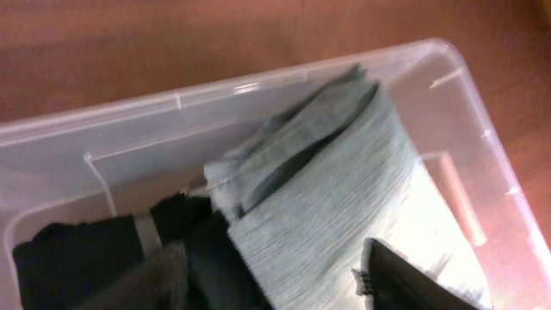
Query: Left/right offset of the container at (x=95, y=160) with respect to the end effector?
Result: left: 12 cm
Query: I need the approach-axis distance from the fingertips to the container at (x=95, y=160).
Result: about 9 cm
